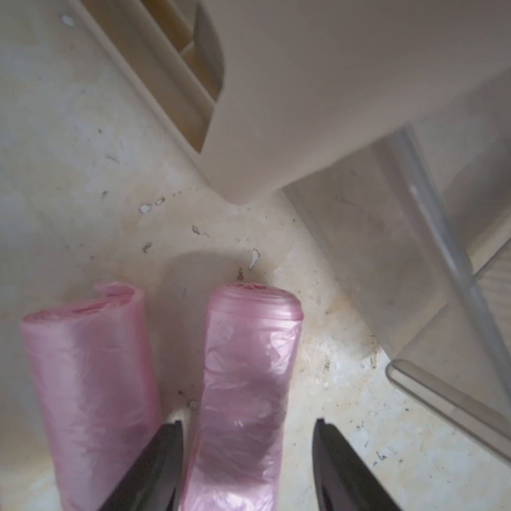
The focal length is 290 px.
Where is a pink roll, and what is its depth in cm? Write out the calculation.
Location: (254, 314)
Endpoints: (202, 395), (286, 406)
Size in pixels = √((286 − 202)² + (406 − 395)²) = 85 px
Real size ≈ 2.9 cm
Distance from the camera = focal length × real size / size in pixels = 290 × 2.9 / 85 = 9.9 cm
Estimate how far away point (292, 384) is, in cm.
13.1
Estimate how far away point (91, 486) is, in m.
0.088
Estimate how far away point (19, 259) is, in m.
0.101
